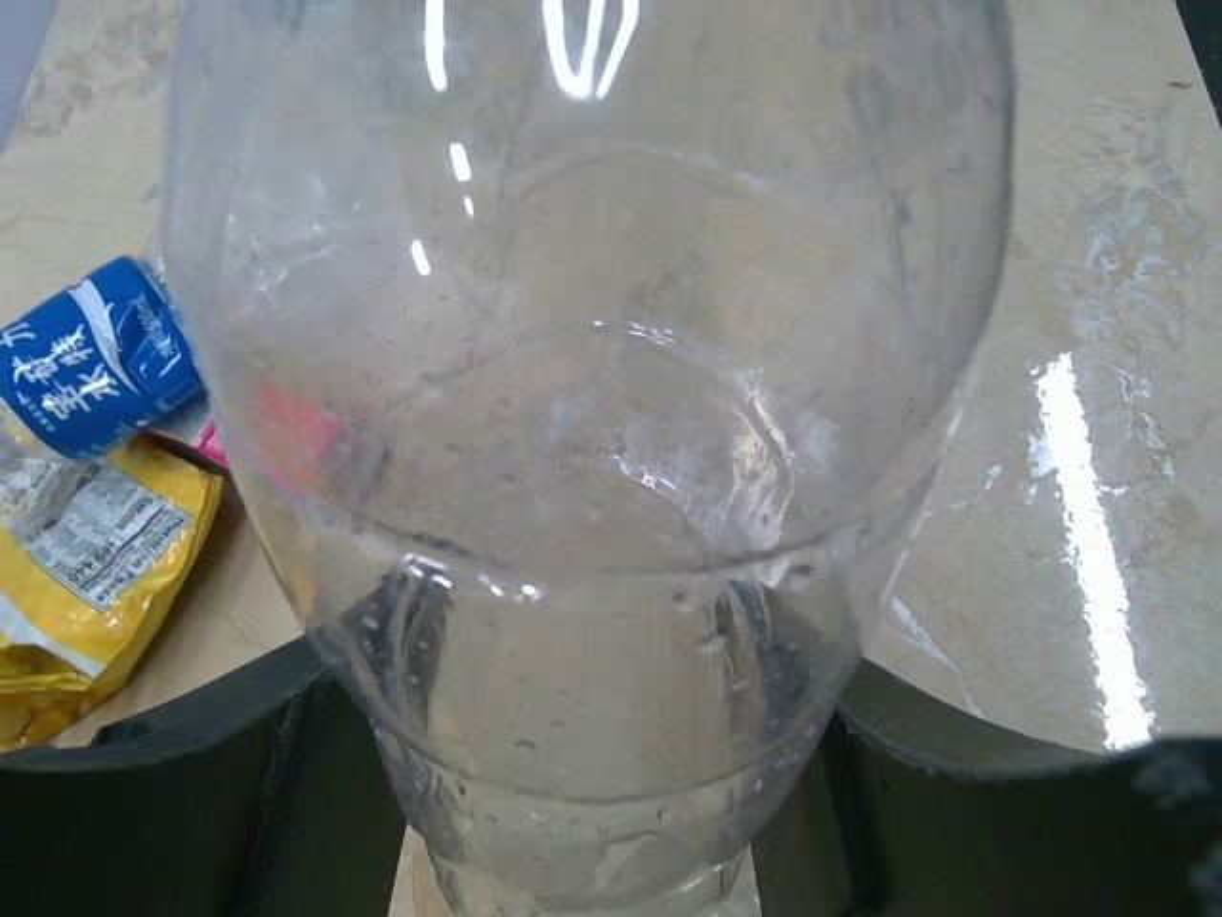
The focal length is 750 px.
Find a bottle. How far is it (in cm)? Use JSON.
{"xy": [96, 363], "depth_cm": 29.3}
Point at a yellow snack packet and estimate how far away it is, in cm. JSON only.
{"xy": [104, 533], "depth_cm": 31.9}
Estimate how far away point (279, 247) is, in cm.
31.5
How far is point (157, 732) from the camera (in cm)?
7.1
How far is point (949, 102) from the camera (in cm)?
29.2
